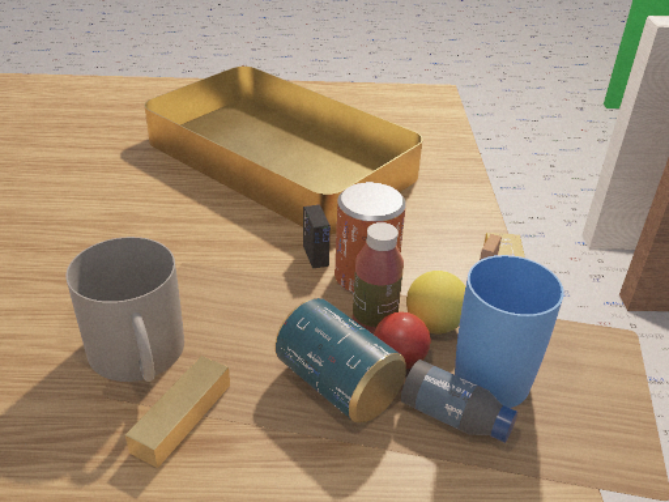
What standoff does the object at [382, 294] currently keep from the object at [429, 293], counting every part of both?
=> around 0.7 centimetres
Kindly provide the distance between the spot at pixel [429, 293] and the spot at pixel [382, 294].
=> around 4.8 centimetres
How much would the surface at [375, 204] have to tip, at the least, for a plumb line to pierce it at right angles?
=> around 0°
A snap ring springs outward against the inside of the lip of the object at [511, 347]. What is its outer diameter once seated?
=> around 8.1 centimetres
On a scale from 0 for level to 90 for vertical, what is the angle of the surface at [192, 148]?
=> around 90°
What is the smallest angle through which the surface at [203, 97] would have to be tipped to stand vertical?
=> around 0°
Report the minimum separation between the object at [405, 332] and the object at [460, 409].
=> around 0.6 centimetres
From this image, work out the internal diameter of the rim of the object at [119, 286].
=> around 9.6 centimetres
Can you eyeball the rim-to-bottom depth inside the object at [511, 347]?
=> around 11.9 centimetres
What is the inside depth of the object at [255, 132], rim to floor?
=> around 5.9 centimetres
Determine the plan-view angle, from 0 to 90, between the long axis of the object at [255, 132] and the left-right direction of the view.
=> around 41°
